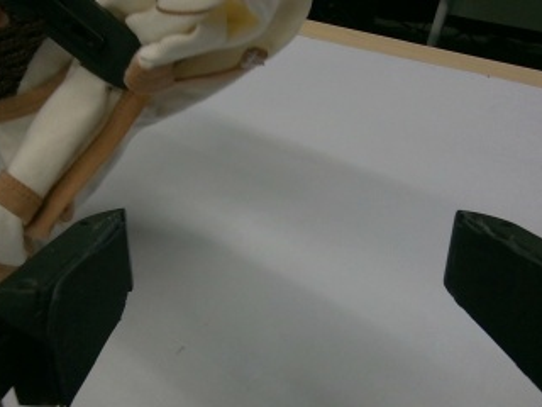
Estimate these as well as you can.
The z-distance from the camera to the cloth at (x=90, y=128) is 6.2 inches.
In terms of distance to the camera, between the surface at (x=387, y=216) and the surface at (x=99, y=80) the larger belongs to the surface at (x=387, y=216).
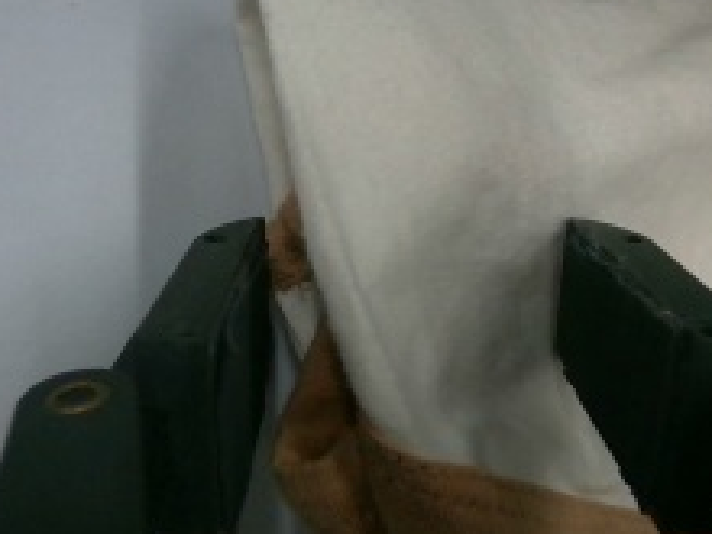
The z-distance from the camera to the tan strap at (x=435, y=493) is 3.4 inches.
